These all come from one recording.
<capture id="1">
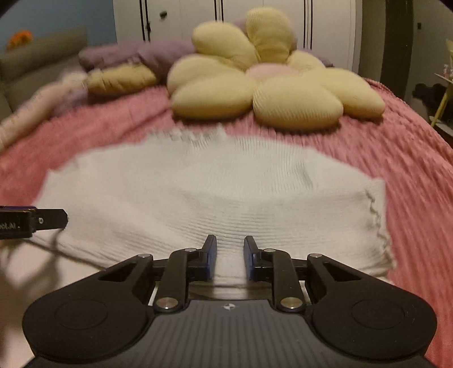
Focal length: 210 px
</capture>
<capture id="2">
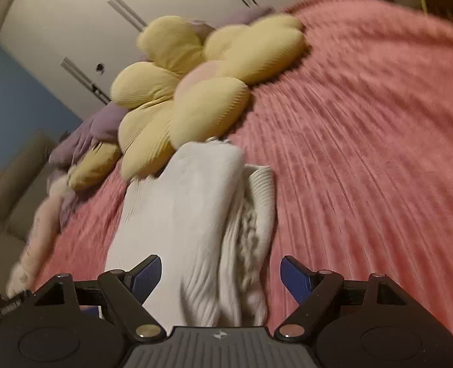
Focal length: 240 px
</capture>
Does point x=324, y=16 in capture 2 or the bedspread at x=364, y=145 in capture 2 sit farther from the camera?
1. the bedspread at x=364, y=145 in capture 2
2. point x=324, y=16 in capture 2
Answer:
2. point x=324, y=16 in capture 2
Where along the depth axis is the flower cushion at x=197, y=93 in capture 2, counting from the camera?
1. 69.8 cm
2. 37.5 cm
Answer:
2. 37.5 cm
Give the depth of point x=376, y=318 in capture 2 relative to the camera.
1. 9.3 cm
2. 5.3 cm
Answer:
2. 5.3 cm
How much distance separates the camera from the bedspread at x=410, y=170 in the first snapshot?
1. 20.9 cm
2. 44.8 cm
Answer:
1. 20.9 cm
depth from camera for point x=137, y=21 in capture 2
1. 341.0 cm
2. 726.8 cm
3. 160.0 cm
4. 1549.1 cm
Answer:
3. 160.0 cm
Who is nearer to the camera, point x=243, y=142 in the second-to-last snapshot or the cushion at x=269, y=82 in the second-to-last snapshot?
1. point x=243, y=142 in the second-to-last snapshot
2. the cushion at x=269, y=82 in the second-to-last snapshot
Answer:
1. point x=243, y=142 in the second-to-last snapshot
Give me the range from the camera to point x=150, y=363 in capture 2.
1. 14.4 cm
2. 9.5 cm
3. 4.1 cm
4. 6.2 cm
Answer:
3. 4.1 cm
